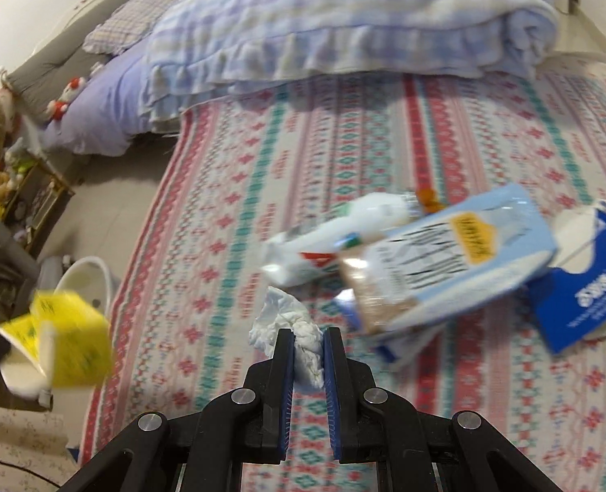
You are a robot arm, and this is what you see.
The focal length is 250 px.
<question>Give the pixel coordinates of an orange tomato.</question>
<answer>Not visible</answer>
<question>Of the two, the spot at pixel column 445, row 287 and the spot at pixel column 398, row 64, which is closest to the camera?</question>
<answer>spot at pixel column 445, row 287</answer>
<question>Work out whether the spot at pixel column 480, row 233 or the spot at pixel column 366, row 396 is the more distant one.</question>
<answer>spot at pixel column 480, row 233</answer>
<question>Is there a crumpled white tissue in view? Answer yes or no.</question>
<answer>Yes</answer>
